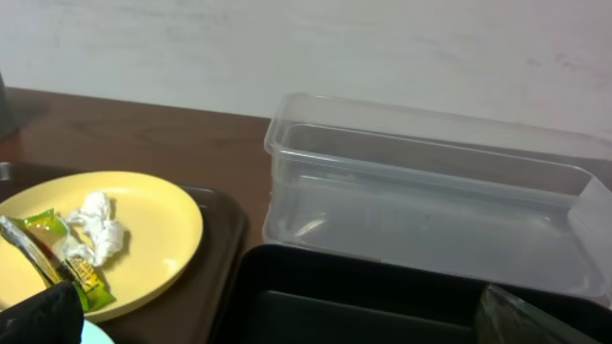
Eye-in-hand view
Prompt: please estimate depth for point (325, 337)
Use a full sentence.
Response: The camera is separated from point (325, 337) by 11.4 inches.

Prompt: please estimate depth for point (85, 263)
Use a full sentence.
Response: The camera is separated from point (85, 263) by 11.6 inches.

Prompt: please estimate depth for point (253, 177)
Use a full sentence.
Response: The camera is separated from point (253, 177) by 18.4 inches.

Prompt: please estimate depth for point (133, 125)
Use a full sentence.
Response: The camera is separated from point (133, 125) by 21.4 inches.

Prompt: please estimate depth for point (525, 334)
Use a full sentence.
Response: The camera is separated from point (525, 334) by 3.3 inches.

